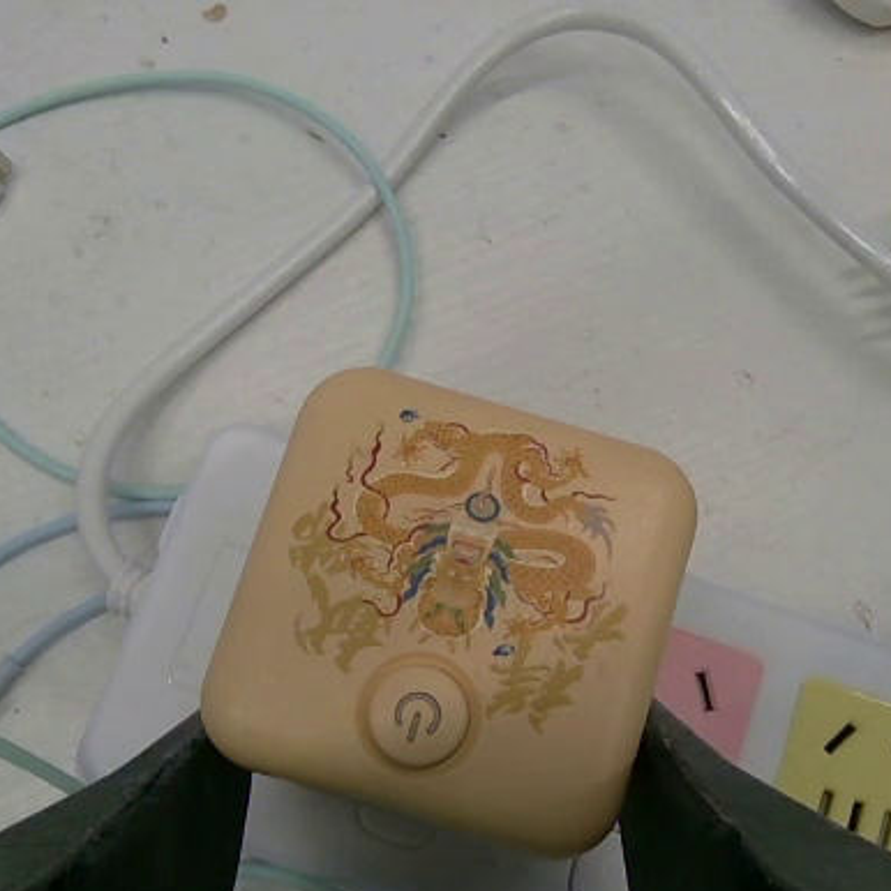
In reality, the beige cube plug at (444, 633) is 5.3 cm wide.
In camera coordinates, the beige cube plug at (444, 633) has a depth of 11.1 cm.
